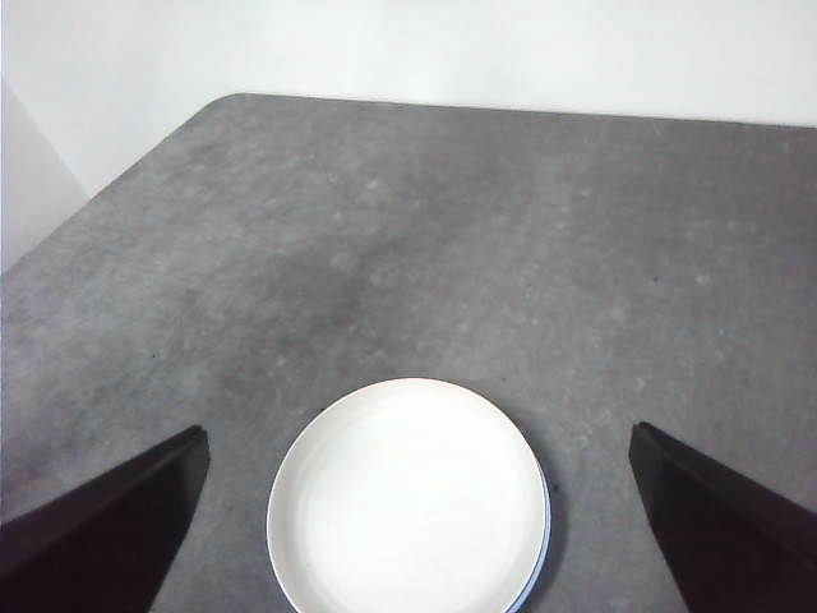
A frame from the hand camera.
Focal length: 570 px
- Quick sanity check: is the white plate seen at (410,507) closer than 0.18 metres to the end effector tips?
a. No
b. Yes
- a. No
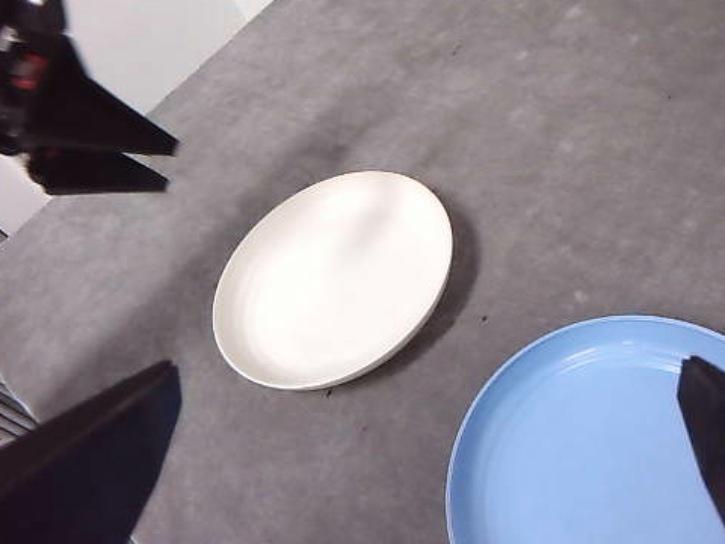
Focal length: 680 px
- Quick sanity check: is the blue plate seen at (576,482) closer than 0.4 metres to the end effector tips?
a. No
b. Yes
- b. Yes
